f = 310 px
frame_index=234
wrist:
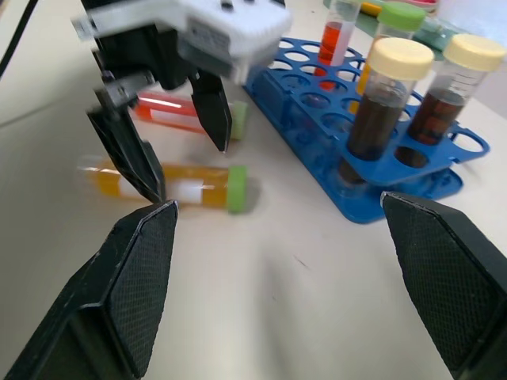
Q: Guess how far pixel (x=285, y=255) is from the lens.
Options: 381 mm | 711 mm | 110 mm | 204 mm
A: 204 mm
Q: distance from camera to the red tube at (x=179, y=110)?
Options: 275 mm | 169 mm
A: 275 mm
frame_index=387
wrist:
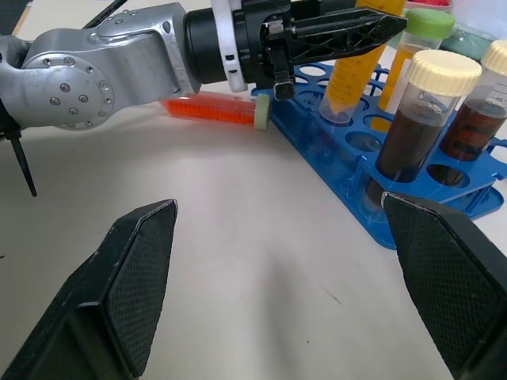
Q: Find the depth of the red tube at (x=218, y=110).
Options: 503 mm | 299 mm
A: 299 mm
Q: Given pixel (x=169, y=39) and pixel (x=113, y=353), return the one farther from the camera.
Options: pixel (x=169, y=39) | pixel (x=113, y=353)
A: pixel (x=169, y=39)
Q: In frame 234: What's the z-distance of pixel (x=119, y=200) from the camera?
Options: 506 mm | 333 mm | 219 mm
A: 219 mm
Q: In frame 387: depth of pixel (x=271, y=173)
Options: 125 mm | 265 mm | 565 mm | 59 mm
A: 265 mm
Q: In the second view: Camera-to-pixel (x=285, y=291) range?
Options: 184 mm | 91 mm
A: 184 mm
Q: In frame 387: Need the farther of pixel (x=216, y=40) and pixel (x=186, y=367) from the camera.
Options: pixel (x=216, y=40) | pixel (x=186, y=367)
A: pixel (x=216, y=40)
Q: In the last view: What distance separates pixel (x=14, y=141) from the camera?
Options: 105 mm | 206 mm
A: 206 mm
